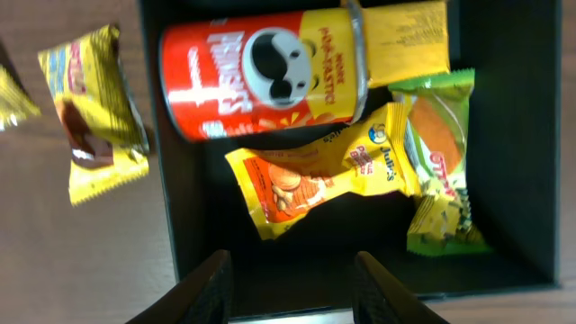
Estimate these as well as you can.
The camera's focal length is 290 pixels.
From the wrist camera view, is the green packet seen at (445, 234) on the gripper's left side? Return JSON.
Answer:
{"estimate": false}
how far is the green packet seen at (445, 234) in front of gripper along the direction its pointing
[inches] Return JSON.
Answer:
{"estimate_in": 3.0}
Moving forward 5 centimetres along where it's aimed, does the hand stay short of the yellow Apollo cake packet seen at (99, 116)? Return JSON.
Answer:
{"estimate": true}
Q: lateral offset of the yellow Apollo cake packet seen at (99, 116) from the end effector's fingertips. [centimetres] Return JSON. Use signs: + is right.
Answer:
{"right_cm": -12.5}
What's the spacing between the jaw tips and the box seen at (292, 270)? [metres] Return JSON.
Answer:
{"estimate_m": 0.101}
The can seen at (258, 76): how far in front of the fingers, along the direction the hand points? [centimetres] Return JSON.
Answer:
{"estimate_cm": 7.5}
